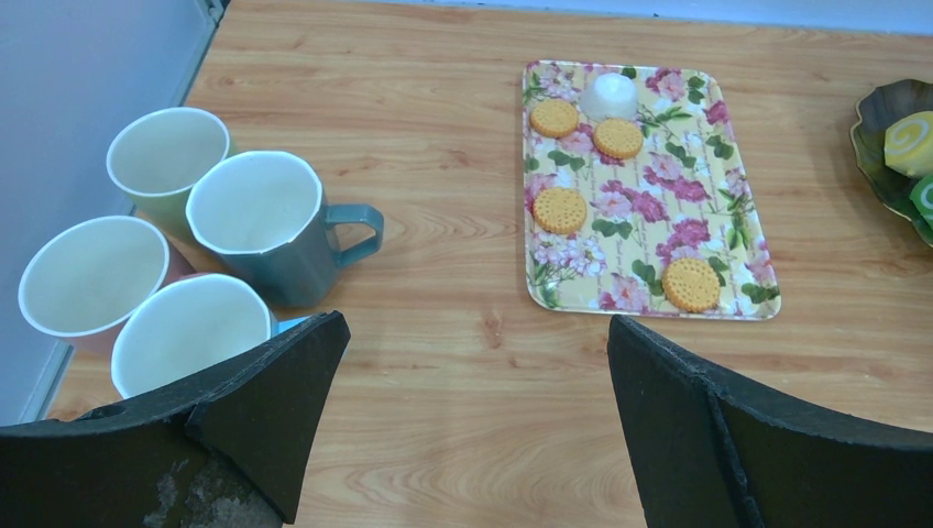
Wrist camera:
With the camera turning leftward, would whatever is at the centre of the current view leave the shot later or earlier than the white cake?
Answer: later
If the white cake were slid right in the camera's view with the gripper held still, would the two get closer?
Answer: no
